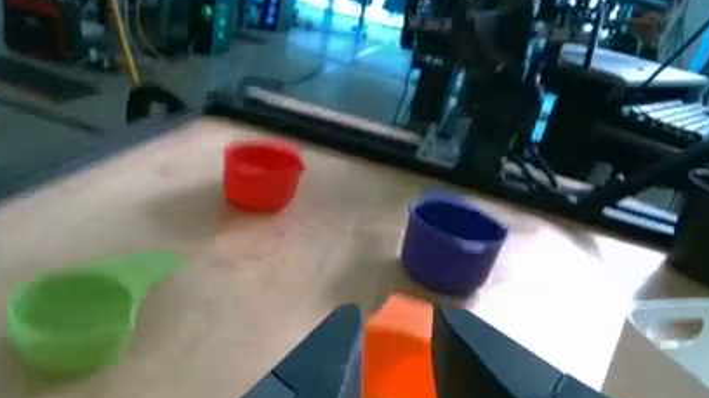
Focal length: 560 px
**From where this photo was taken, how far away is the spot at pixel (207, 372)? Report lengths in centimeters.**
31.4

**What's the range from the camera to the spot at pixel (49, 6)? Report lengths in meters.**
3.376

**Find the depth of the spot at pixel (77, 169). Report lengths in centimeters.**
51.9

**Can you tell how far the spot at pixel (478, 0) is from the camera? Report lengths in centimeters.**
53.1

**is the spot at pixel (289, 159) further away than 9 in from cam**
yep

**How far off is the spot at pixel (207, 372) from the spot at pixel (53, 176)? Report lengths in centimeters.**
27.9

